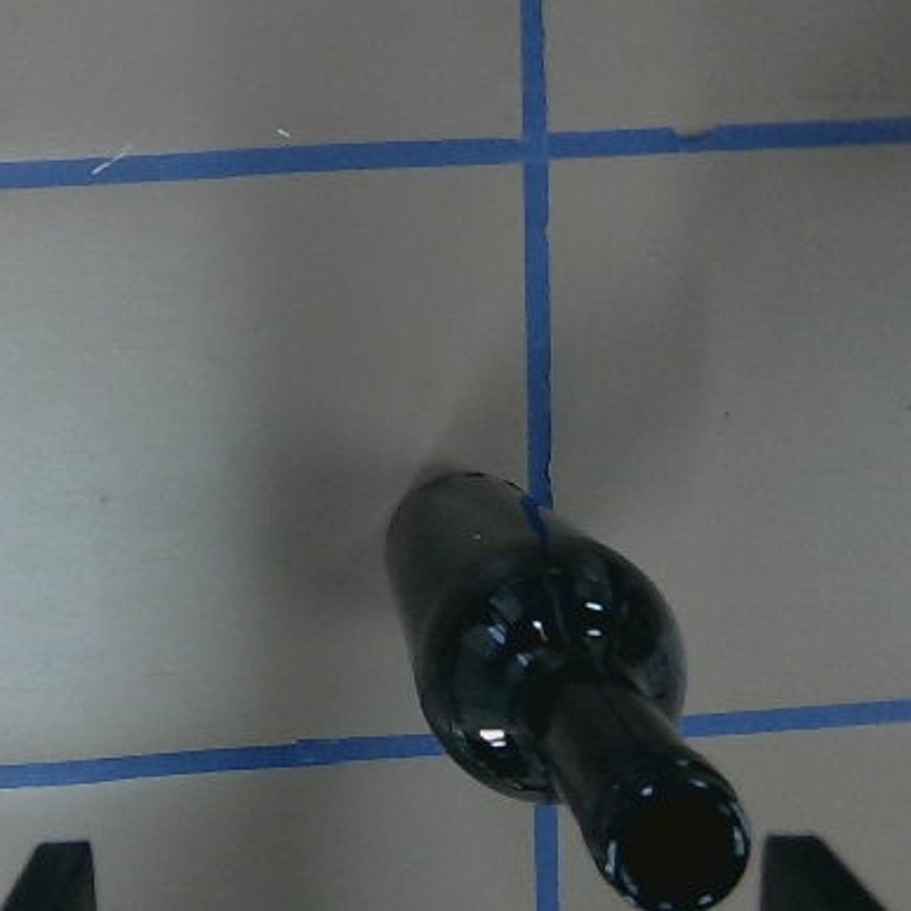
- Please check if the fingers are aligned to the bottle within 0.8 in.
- No.
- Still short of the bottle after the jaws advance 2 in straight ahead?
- Yes.
